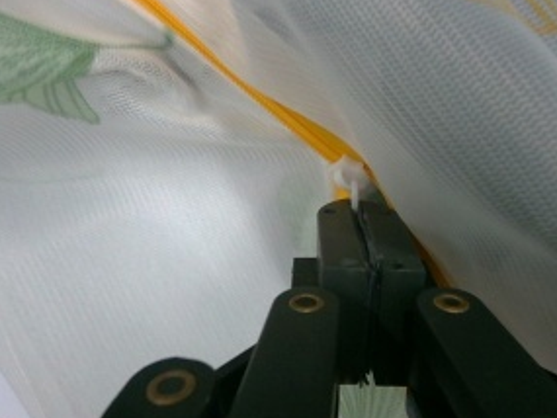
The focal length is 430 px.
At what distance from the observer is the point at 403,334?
7.4 centimetres

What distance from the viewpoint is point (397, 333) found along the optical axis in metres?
0.074

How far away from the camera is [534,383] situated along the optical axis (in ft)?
0.162

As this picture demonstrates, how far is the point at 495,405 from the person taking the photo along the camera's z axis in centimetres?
4.7

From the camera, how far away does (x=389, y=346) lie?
0.075 m

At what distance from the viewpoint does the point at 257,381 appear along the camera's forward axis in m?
0.052

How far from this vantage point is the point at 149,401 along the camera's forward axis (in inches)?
2.07
